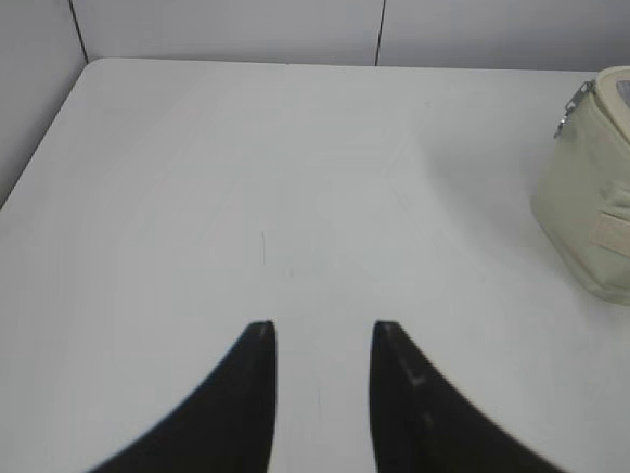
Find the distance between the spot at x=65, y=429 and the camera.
Roughly 35.2 cm.

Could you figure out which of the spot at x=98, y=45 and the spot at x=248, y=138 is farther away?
The spot at x=98, y=45, I'd say.

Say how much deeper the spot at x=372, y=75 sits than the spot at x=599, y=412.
Estimated 27.2 cm.

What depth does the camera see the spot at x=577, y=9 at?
The depth is 68.9 cm.

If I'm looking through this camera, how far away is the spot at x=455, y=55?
It's 72.5 cm away.

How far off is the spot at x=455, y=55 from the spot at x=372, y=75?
Roughly 15.7 cm.

